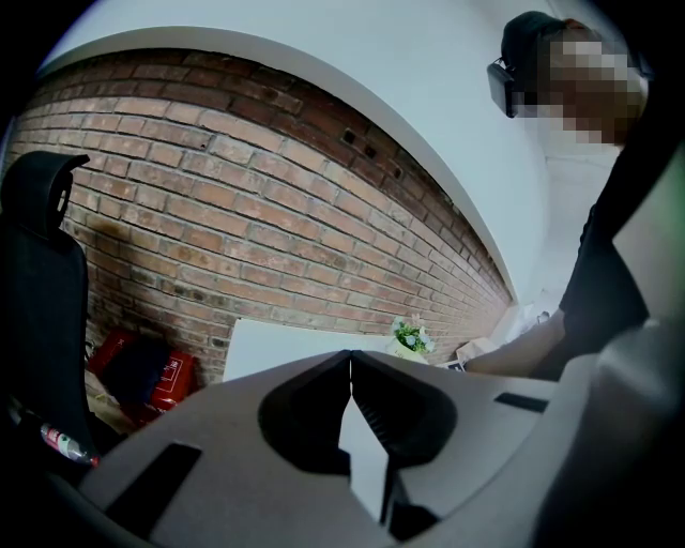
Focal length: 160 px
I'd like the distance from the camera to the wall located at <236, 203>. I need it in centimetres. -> 35.0 centimetres.
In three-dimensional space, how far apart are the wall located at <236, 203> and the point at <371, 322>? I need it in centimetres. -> 66.4 centimetres.
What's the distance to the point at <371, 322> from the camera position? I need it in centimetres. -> 69.8 centimetres.
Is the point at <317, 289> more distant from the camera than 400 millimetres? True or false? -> True.
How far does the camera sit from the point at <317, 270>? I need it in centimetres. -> 50.6 centimetres.
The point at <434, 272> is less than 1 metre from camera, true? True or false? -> True.
